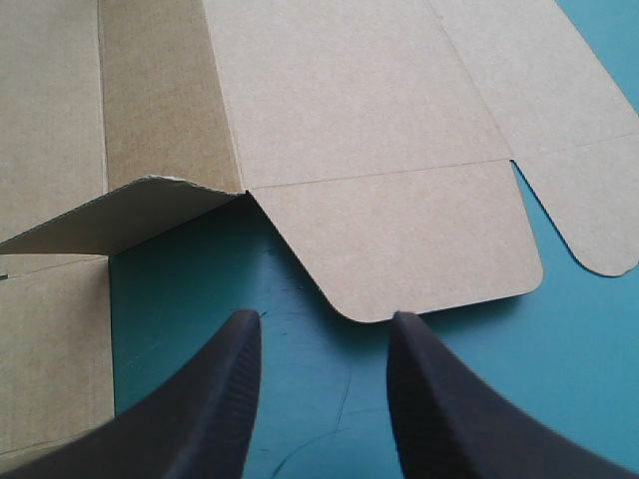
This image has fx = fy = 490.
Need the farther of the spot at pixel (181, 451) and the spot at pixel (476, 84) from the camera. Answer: That's the spot at pixel (476, 84).
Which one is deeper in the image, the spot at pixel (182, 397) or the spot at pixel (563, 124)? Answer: The spot at pixel (563, 124) is more distant.
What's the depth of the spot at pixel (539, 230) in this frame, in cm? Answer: Looks like 31.4 centimeters.
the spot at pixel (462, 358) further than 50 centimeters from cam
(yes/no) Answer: No
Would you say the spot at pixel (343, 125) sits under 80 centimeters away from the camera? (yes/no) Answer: Yes
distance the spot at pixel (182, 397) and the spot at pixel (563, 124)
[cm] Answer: approx 35.0 centimeters
